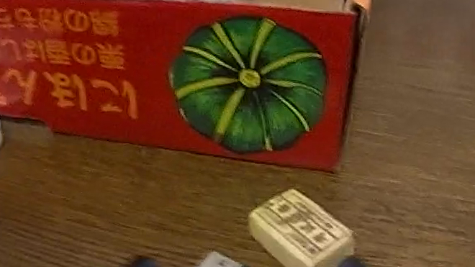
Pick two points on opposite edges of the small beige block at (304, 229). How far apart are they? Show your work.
Actual size ~ 2.4 cm
Edge pixels: (277, 261), (323, 208)
Size in pixels = sqrt((323 - 277)**2 + (261 - 208)**2) = 70 px
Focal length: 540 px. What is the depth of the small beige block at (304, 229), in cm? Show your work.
Distance = focal length * actual size / size in pixels = 540 * 2.4 / 70 = 18.5 cm
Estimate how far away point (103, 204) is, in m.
0.20
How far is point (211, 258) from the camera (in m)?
0.17
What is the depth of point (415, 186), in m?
0.21
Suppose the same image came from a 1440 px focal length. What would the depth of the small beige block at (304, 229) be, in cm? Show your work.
Distance = focal length * actual size / size in pixels = 1440 * 2.4 / 70 = 49.4 cm
